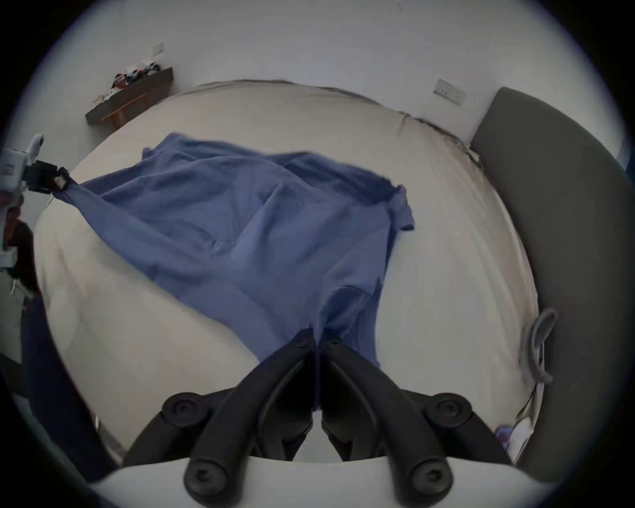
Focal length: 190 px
**closer to camera: the spot at pixel column 312, row 105 or the spot at pixel column 179, row 251?**
spot at pixel column 179, row 251

**How far from the spot at pixel column 158, row 265 is the shirt at pixel column 240, row 233? Use cm. Just the number.**
11.9

**What's the range from the camera to the shirt at pixel column 240, row 233? Use cm. Just the number.**
22.8

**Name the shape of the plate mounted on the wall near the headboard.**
rectangular

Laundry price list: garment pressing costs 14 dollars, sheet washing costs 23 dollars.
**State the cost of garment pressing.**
Garment pressing costs 14 dollars.

**The spot at pixel column 240, row 131 is less than 71 centimetres from camera, true?**
yes

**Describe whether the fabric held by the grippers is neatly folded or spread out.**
spread out and wrinkled

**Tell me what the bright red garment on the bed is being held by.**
The garment is blue, not red; grippers hold it.

